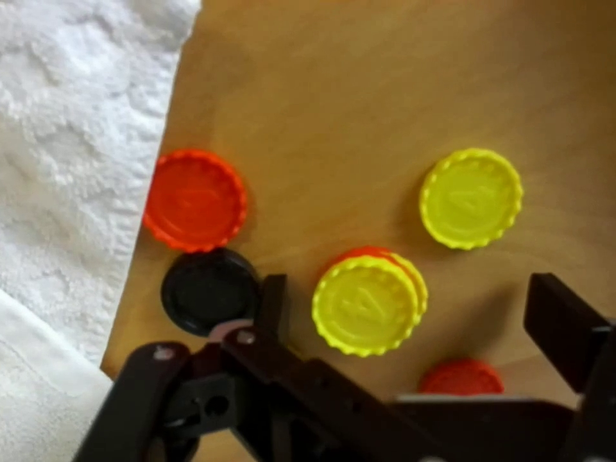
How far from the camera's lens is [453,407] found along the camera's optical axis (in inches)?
3.65

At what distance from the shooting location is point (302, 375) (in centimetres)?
9.4

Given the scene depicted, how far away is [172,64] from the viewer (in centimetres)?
11.6

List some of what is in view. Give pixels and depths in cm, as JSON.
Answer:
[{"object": "black disc", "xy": [211, 292], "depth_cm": 15.3}, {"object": "red disc", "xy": [194, 199], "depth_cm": 14.2}, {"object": "stacked discs", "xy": [365, 307], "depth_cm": 14.6}, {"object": "white cloth", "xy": [36, 160], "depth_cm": 12.0}, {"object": "loose yellow disc", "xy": [470, 199], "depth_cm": 14.5}]

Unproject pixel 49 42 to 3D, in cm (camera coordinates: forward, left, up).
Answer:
(10.5, 5.6, 4.1)

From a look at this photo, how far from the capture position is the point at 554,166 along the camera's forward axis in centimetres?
14.5

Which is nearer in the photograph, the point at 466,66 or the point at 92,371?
the point at 466,66

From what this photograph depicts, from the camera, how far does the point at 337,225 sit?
0.151 meters

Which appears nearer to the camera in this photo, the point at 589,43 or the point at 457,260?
the point at 589,43

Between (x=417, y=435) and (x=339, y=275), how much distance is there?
0.233 feet

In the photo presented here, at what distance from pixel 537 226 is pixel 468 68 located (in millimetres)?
58

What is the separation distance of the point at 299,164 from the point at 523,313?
93mm

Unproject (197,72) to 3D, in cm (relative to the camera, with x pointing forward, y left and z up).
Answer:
(13.1, 3.0, 4.4)

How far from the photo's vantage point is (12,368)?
15.7cm

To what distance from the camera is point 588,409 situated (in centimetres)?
8.1

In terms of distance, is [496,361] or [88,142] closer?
[88,142]

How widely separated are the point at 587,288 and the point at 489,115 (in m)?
0.075

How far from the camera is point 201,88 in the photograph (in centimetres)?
13.3
